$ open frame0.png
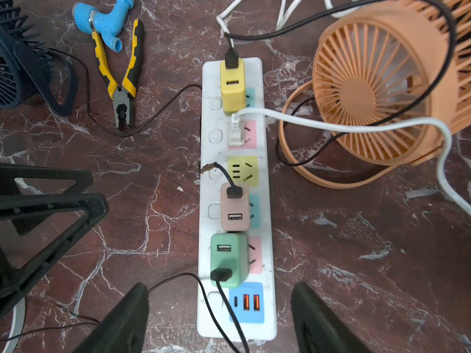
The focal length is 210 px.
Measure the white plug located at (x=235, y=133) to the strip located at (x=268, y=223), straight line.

9.8cm

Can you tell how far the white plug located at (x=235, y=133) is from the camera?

23.1cm

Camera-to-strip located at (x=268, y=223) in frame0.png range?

22.6cm

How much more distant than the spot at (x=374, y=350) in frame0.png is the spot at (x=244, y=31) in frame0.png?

9.8cm

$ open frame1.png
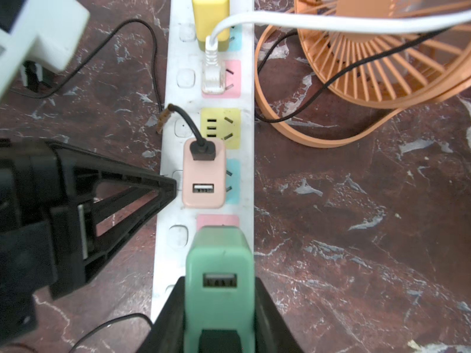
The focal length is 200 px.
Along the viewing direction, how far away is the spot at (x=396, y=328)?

18.6cm

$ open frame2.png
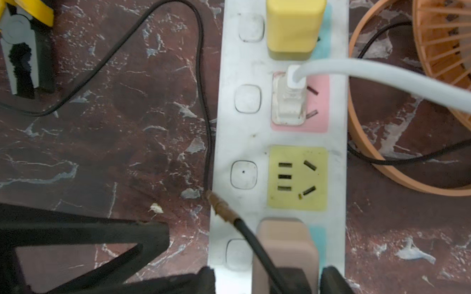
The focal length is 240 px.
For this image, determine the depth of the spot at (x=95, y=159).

18.9cm

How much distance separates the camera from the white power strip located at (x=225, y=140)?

14.4cm

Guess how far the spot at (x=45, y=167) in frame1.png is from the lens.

7.8cm

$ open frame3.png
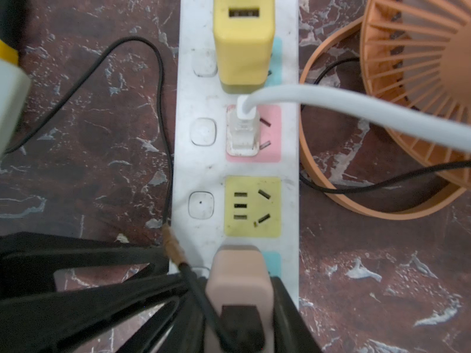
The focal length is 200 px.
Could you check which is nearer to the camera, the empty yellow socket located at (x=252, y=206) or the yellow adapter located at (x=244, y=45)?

the yellow adapter

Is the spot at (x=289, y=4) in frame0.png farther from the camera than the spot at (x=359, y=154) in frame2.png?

yes

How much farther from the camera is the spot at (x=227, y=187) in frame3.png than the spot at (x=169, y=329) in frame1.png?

5.9cm

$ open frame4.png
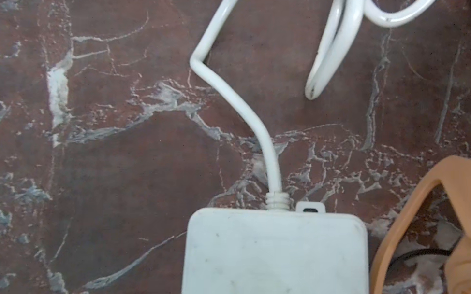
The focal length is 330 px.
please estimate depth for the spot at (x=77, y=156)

18.7cm

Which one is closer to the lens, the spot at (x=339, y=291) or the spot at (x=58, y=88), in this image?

the spot at (x=339, y=291)

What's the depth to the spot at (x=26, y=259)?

17.2cm

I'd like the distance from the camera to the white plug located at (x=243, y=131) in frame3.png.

11.0cm

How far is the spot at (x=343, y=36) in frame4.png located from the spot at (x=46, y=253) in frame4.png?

16.7cm

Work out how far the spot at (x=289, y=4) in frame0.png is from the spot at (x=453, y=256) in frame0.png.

37.1cm

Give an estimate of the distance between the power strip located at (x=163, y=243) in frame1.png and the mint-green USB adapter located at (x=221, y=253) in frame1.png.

9.9cm

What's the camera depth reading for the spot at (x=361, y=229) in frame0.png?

25.0cm

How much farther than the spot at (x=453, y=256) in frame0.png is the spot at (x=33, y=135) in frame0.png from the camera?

5.4cm

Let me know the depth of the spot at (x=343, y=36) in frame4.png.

12.2cm

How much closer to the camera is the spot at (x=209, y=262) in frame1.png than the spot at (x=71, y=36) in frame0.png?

26.4cm

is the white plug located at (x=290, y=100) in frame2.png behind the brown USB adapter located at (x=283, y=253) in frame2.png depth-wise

yes

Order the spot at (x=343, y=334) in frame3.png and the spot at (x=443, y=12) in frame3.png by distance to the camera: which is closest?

the spot at (x=443, y=12) in frame3.png

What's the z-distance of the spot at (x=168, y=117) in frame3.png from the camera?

15.6cm

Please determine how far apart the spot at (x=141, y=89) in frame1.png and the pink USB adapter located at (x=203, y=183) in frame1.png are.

14.6cm

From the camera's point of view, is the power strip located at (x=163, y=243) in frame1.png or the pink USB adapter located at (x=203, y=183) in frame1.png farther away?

the power strip

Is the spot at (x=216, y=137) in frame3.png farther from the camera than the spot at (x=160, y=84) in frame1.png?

no

